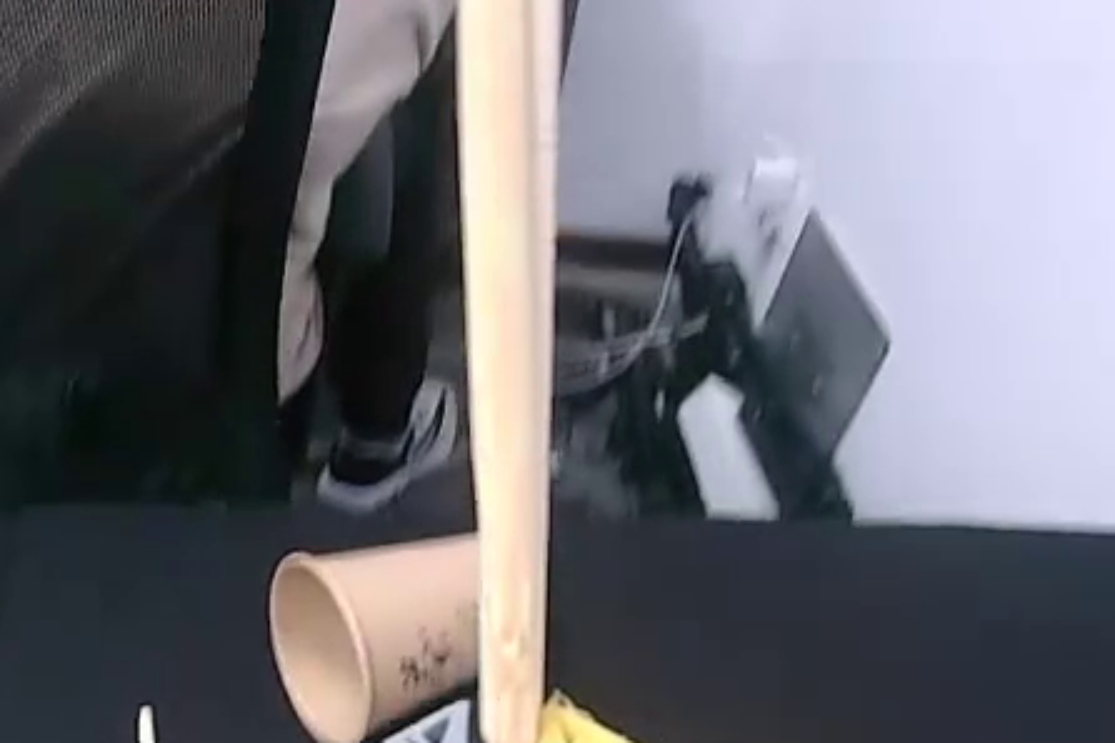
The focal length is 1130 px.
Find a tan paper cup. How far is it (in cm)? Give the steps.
Position in the image: (371, 626)
Opposite edges: (369, 551), (387, 722)
Size in the image = √((387 − 369)² + (722 − 551)²) = 172 px
True size ≈ 6.5 cm
Depth = focal length × true size / size in the image = 1130 × 6.5 / 172 = 42.7 cm
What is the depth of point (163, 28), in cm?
48.6
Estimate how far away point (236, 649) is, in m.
0.505
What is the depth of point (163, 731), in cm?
47.1
